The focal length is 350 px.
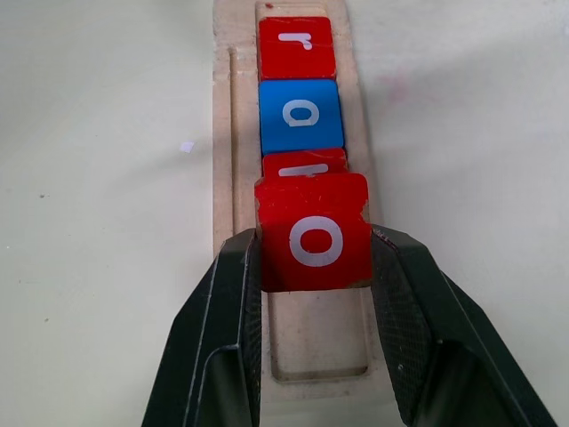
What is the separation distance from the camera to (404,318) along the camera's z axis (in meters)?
0.069

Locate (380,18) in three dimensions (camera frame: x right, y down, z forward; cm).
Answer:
(5.2, -10.1, 18.1)

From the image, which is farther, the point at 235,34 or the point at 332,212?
the point at 235,34

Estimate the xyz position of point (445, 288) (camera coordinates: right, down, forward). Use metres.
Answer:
(0.031, 0.014, 0.067)

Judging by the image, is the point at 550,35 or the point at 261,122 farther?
the point at 550,35

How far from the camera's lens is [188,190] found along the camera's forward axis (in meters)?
0.152

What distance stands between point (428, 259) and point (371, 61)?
0.431 ft

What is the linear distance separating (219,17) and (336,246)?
0.411ft

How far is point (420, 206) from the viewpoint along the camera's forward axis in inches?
6.00

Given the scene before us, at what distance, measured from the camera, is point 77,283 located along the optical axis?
141 mm

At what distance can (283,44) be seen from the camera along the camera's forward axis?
146 mm

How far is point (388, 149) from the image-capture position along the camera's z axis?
0.159 metres

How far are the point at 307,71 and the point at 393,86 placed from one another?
52 mm

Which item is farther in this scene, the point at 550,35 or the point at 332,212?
the point at 550,35

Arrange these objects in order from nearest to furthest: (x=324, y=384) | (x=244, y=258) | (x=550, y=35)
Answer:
(x=244, y=258) < (x=324, y=384) < (x=550, y=35)

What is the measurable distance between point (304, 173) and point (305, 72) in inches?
2.02

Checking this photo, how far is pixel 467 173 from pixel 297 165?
0.084m

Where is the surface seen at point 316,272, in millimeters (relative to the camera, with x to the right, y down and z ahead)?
(10, 16, 96)

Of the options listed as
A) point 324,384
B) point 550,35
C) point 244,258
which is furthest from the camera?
point 550,35

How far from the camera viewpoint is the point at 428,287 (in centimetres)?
6.7

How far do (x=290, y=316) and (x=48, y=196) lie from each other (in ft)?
0.379

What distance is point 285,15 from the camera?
0.161 meters

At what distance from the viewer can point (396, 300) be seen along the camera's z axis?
7.4 centimetres
